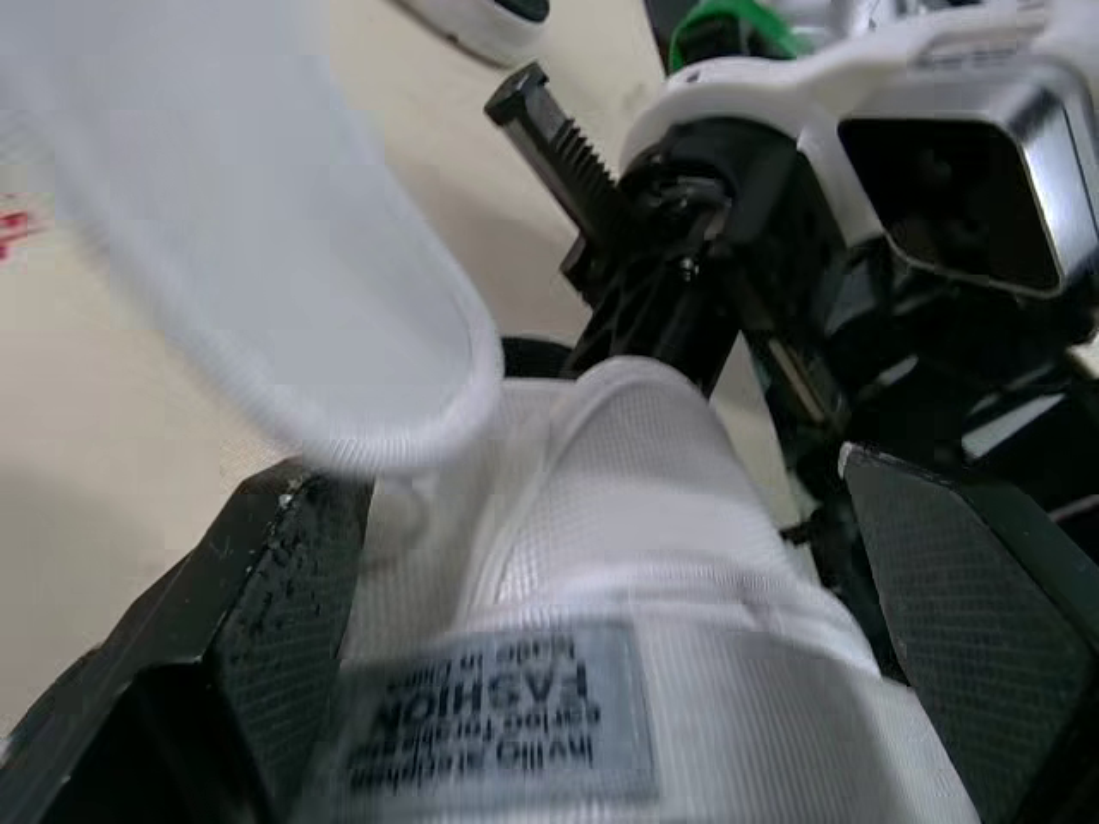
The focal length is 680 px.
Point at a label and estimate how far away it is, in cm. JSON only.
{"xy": [533, 716], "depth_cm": 7.4}
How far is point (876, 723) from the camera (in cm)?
8.5
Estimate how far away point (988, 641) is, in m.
0.07
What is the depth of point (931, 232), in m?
0.14
